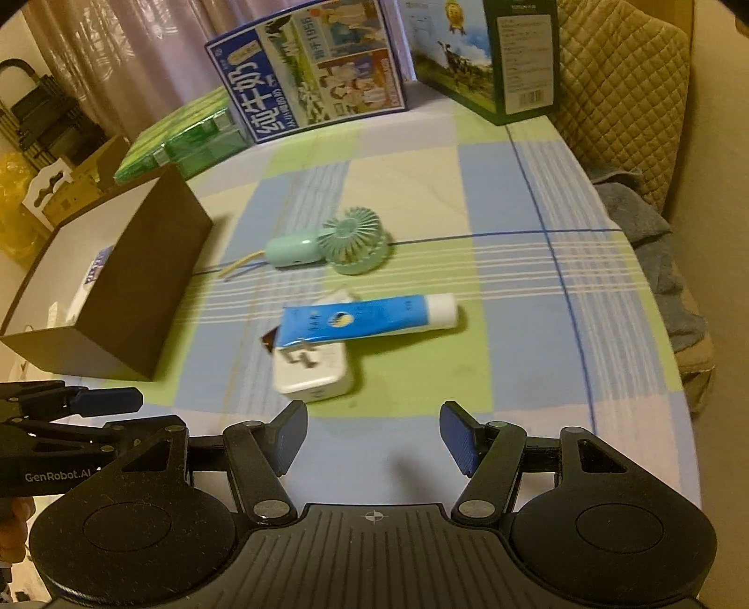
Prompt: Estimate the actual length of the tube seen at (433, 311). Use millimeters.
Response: 143 mm.

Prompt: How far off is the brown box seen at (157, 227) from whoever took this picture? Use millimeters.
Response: 343 mm.

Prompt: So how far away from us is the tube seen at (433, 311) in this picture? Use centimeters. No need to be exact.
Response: 26 cm.

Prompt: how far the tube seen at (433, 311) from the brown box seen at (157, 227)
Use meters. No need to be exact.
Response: 0.33 m.

